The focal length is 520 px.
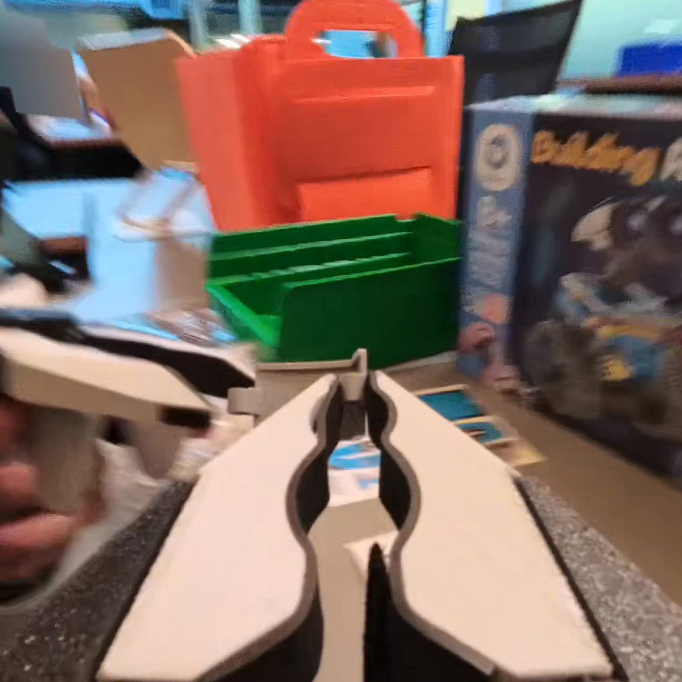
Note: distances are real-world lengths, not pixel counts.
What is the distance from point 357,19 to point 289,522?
689mm

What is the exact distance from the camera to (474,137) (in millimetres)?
434

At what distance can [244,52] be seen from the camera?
622 mm

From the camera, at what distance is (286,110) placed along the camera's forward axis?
621 millimetres

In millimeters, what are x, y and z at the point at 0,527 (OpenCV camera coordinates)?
(-140, 79, 210)

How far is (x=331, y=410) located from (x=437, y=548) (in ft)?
0.160

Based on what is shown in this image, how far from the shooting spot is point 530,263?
0.412 m

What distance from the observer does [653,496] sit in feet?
1.110

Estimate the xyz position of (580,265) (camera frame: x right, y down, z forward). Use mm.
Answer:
(169, -48, 375)

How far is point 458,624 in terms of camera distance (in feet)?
0.207

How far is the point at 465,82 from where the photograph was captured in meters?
1.474

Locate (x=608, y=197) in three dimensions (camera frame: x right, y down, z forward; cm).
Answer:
(17.1, -8.6, 34.6)

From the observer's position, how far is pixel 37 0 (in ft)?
18.202

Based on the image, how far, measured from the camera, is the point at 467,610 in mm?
65
